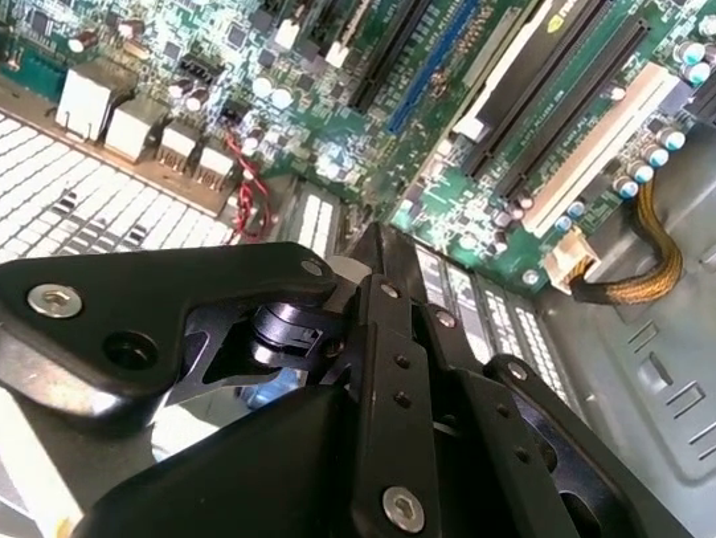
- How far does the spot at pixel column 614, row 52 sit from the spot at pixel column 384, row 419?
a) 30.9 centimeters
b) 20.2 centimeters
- b)
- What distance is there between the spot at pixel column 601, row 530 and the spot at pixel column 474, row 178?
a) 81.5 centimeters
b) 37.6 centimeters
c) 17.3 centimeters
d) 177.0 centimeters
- c)
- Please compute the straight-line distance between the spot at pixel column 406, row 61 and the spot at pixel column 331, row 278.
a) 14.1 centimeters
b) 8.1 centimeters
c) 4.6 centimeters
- a)
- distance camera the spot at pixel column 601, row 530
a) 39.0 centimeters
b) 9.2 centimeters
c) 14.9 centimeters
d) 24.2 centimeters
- b)
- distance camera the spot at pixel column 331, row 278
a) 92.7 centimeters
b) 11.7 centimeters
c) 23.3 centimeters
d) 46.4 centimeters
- b)
